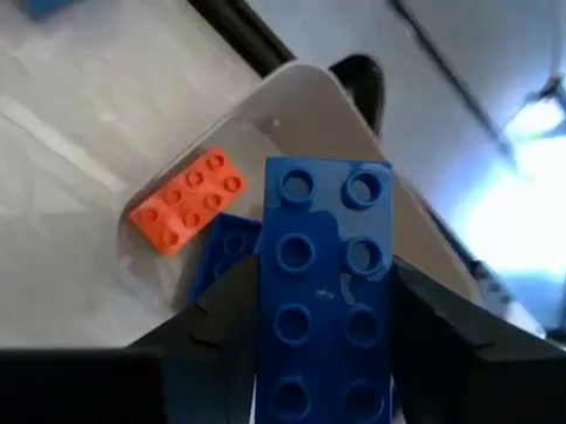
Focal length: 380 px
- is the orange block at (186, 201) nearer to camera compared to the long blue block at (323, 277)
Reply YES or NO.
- NO
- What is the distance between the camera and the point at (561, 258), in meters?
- Roughly 2.17 m from the viewpoint.
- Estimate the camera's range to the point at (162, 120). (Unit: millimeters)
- Somewhere near 233 mm.
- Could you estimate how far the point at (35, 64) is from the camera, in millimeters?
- The point at (35, 64) sits about 202 mm away.
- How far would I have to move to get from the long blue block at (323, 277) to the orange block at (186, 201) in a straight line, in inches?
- Roughly 5 in.
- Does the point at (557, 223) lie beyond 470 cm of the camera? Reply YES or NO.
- NO
